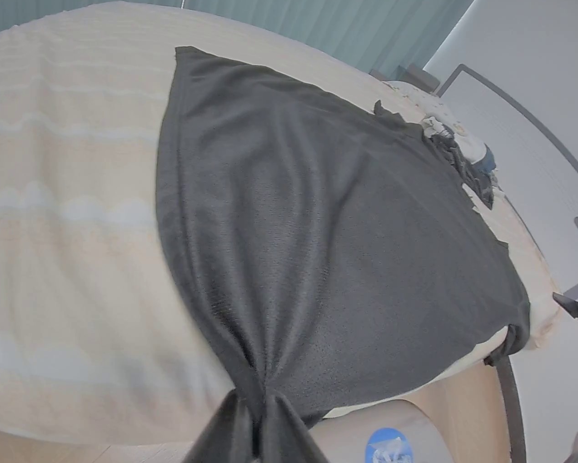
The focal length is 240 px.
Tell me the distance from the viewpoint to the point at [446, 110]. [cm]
About 128.2 cm.
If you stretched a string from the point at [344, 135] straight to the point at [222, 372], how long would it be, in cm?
About 29.0 cm.
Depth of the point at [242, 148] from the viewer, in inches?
About 6.9 in.
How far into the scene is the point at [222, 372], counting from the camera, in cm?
About 8.3 cm.
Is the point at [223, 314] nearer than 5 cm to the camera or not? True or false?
False.
